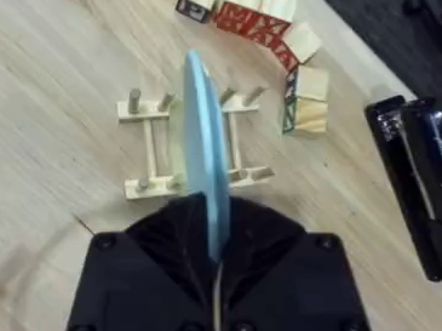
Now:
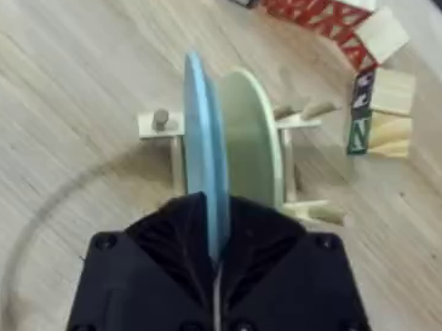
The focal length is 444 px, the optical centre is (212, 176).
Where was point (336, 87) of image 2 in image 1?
[271, 83]
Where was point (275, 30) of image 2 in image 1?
[224, 40]
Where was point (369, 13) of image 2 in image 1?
[289, 24]
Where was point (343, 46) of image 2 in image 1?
[275, 51]
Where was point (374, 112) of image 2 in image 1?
[299, 98]
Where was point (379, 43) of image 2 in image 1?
[300, 47]
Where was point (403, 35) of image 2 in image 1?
[318, 41]
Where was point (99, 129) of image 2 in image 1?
[88, 114]
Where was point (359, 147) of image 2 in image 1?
[289, 126]
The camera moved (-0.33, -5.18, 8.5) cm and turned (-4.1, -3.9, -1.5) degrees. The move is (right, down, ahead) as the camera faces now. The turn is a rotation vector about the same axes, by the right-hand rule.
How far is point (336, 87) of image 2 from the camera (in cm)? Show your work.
Same point in image 1: (271, 83)
Lens distortion: small
Without the rotation = (271, 83) rotated by (4.1, 3.9, 1.5) degrees = (306, 50)
Disparity in y = 50 − 87 = -37 px
Pixels from centre = 50 − 176 = -126 px
Depth = (focal length × move down − pixels from centre × move ahead) ÷ disparity = (444 × (-5.18) − (-126) × 8.5) ÷ (-37) = (-2299.92 − (-1071)) ÷ (-37) = -1228.92 ÷ (-37) = 33.2 cm
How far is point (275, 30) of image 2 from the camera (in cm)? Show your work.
Same point in image 1: (224, 40)
Lens distortion: small
Without the rotation = (224, 40) rotated by (4.1, 3.9, 1.5) degrees = (259, 4)
Disparity in y = 4 − 30 = -26 px
Pixels from centre = 4 − 176 = -172 px
Depth = (focal length × move down − pixels from centre × move ahead) ÷ disparity = (444 × (-5.18) − (-172) × 8.5) ÷ (-26) = (-2299.92 − (-1462)) ÷ (-26) = -837.92 ÷ (-26) = 32.2 cm
